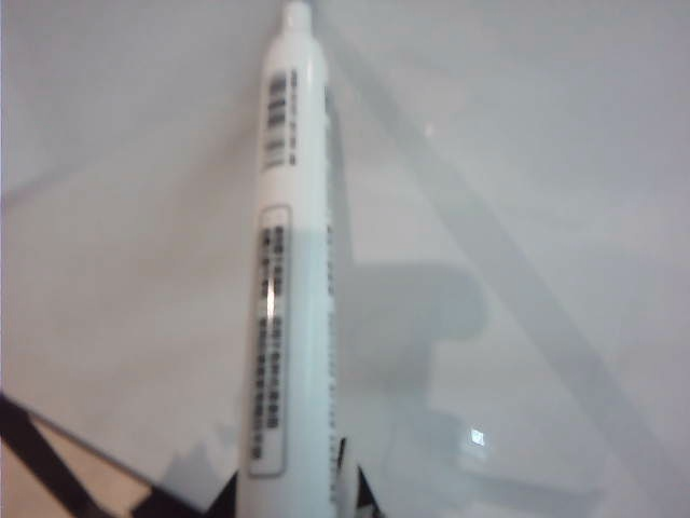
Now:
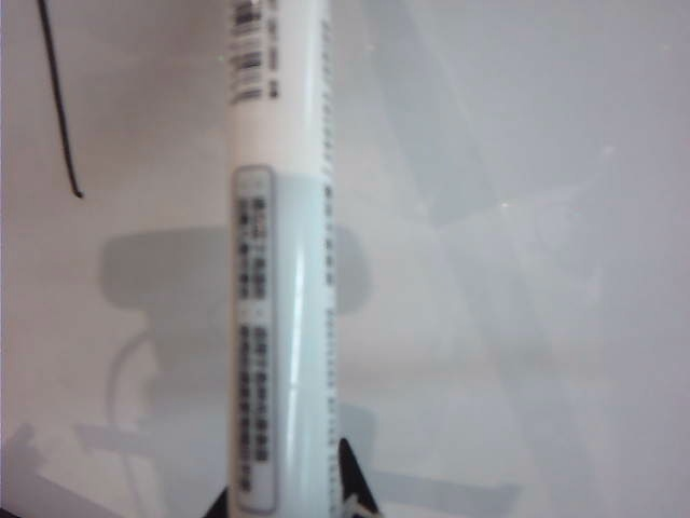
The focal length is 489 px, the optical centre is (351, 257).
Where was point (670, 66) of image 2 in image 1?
out of view
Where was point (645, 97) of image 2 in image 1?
out of view
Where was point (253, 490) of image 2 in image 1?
on the gripper
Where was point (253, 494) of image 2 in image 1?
on the gripper
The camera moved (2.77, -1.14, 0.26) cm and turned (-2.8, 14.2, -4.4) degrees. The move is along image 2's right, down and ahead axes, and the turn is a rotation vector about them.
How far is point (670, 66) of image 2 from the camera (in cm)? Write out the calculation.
In image 1: out of view, so can't triangulate
Estimated depth ≈ 35.8 cm
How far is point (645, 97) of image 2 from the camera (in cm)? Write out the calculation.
In image 1: out of view, so can't triangulate
Estimated depth ≈ 35.7 cm
